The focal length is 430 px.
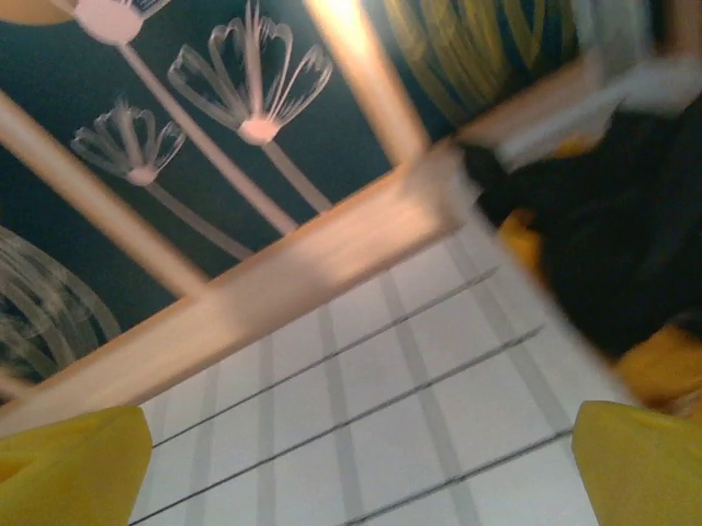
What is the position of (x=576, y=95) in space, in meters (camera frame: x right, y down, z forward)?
(0.267, -0.203, 0.508)

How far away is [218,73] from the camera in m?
0.452

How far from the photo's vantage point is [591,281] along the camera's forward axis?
0.305 meters

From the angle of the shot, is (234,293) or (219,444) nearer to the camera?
(219,444)

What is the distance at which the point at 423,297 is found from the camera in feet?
1.752

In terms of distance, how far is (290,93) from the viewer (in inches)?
18.70

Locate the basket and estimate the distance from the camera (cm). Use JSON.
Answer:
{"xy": [642, 77], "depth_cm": 44.4}

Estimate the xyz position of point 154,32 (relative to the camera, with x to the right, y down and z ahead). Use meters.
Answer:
(-0.193, -0.231, 0.421)

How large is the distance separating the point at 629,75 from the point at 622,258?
0.282 metres

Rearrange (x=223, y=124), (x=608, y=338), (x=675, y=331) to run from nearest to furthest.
(x=675, y=331) → (x=608, y=338) → (x=223, y=124)

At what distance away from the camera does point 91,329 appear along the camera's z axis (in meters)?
0.623

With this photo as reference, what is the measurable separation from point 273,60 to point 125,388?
0.553 metres

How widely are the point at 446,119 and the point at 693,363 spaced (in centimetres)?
36.9

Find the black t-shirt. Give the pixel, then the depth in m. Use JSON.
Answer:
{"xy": [625, 241], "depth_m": 0.294}

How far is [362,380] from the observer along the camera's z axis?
0.496 m

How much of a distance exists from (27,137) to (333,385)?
17.04 inches

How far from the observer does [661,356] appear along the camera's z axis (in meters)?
0.256

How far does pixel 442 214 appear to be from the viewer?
59.0 centimetres

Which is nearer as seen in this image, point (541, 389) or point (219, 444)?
point (541, 389)
